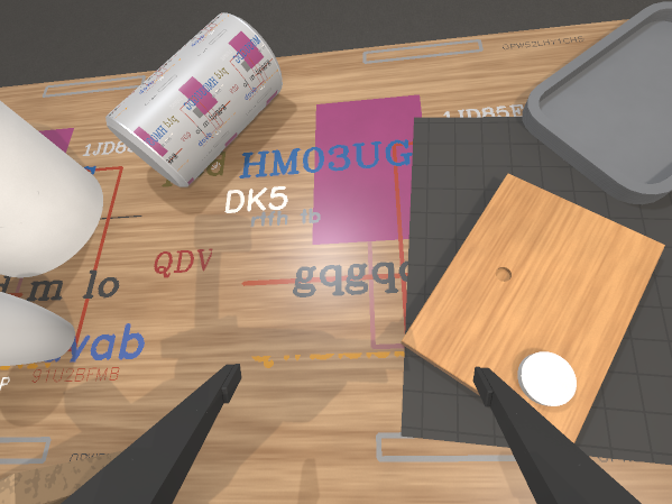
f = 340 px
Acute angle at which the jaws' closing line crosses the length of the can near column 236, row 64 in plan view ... 54 degrees
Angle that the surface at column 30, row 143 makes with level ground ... 87 degrees
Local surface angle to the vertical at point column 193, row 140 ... 16 degrees
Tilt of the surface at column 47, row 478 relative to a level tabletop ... 90 degrees
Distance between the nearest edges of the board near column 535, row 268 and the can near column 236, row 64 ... 7.5 inches
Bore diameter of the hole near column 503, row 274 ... 0.4 inches
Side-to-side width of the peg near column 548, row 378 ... 1.1 inches
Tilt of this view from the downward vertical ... 25 degrees
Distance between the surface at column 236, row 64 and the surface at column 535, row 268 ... 9.8 inches
